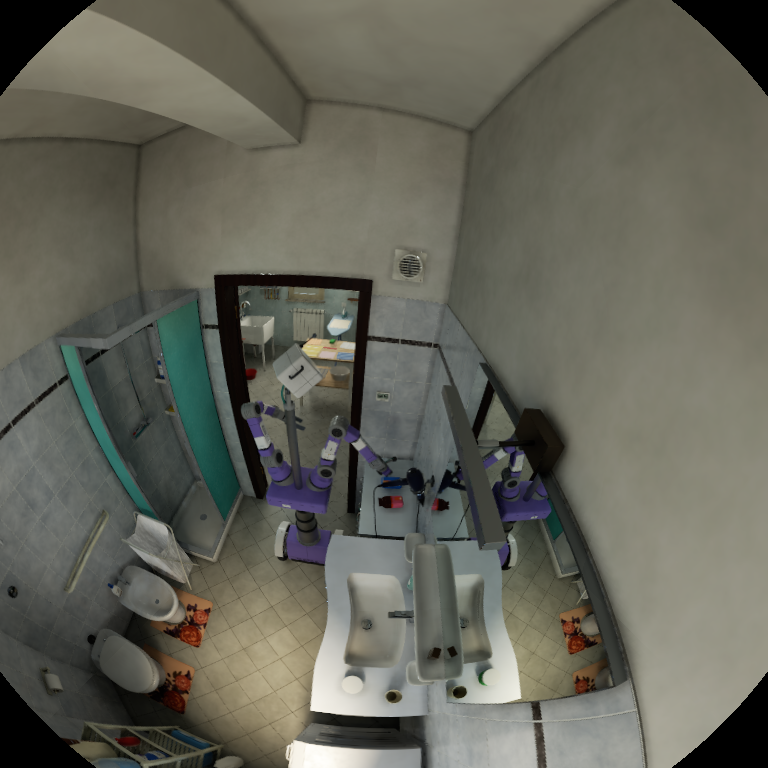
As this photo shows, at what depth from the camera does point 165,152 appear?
3.559 feet

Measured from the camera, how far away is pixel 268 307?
548.9 centimetres

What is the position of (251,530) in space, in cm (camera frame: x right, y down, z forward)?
(-125.8, 139.1, 230.5)

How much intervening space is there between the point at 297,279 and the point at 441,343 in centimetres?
94.4

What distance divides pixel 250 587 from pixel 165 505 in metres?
1.113

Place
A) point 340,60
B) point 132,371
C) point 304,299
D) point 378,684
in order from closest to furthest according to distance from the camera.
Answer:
point 340,60, point 378,684, point 132,371, point 304,299

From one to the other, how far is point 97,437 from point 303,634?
2.046 m

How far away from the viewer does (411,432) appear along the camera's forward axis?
7.030 ft

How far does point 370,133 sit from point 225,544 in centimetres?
330.6

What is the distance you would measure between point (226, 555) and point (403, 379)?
86.87 inches

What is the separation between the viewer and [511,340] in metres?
0.783

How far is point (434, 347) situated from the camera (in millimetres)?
1797

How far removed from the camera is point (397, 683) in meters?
0.828

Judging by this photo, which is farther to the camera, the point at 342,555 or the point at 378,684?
the point at 342,555

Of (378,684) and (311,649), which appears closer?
(378,684)

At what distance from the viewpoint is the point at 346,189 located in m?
1.333

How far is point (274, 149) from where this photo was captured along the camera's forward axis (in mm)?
1186

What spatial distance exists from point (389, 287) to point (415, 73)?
1174 mm

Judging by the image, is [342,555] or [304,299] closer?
[342,555]

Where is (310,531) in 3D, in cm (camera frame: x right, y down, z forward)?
(-53.3, 107.0, 186.6)

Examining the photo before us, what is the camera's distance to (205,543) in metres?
2.018

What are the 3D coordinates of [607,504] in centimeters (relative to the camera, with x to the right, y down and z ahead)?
(35.5, 19.1, 33.5)

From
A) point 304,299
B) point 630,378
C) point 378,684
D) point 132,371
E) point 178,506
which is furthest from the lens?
point 304,299
